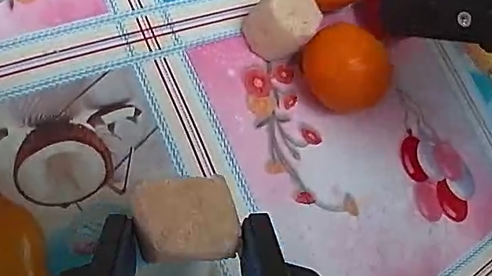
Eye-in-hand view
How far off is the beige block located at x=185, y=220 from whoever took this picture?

About 11.0 cm

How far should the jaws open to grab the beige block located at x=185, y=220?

About 2.5 cm

